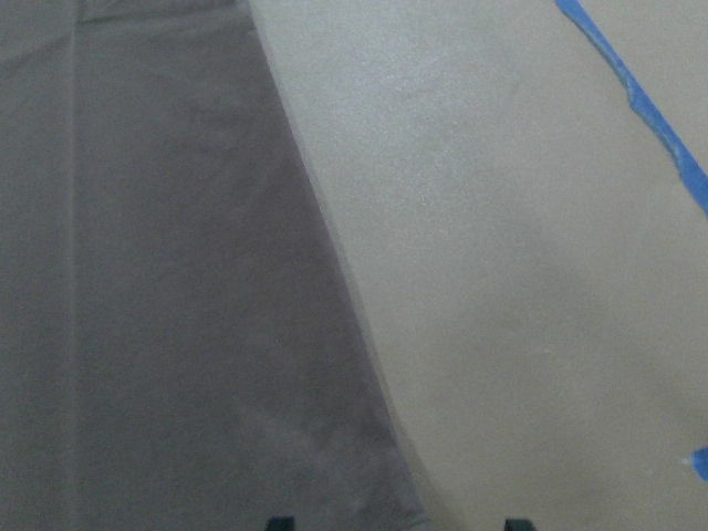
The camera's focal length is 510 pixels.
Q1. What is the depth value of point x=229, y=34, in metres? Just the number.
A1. 0.289

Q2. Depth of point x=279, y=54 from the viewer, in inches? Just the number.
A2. 11.0

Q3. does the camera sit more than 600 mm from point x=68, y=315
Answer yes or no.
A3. no

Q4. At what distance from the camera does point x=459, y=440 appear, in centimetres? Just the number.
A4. 19.5

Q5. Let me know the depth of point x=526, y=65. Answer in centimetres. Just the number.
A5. 24.9

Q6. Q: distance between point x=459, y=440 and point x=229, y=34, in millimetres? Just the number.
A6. 245

